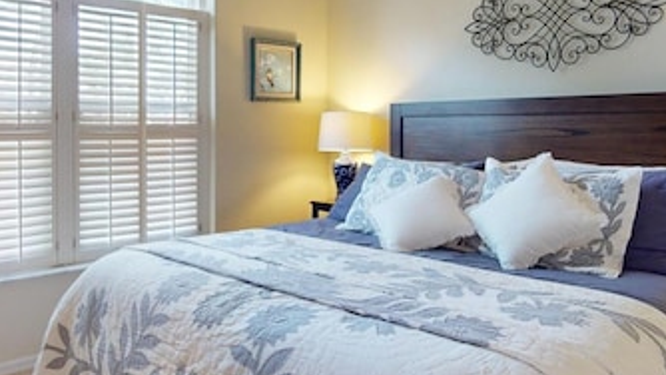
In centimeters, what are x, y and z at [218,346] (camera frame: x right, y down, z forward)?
(-32, 43, 172)

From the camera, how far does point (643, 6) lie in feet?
9.73

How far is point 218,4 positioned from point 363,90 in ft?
3.87

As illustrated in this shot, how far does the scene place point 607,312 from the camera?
169 centimetres

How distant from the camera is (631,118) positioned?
2979mm

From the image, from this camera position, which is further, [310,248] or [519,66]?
[519,66]

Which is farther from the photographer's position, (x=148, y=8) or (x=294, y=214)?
(x=294, y=214)

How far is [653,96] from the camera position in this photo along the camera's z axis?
9.55 ft

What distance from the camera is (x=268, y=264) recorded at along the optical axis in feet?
7.16

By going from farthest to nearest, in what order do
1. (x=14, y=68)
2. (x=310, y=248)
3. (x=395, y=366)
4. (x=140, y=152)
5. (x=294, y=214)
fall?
(x=294, y=214) → (x=140, y=152) → (x=14, y=68) → (x=310, y=248) → (x=395, y=366)

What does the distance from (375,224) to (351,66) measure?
6.35ft

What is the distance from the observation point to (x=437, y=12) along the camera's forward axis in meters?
3.79

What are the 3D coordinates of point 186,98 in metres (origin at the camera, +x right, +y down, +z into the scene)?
(-0.92, -0.56, 3.72)

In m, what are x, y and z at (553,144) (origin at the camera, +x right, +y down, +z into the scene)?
(1.15, -0.23, 3.24)

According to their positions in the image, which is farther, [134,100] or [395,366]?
[134,100]

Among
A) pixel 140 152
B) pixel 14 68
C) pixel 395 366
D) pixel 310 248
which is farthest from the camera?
pixel 140 152

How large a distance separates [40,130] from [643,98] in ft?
9.88

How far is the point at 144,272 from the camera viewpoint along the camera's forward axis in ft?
7.14

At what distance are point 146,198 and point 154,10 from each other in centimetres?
112

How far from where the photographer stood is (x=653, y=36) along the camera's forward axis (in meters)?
2.95

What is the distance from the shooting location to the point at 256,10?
399 cm

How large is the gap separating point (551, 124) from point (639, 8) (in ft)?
2.28

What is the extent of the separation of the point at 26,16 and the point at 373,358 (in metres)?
2.61
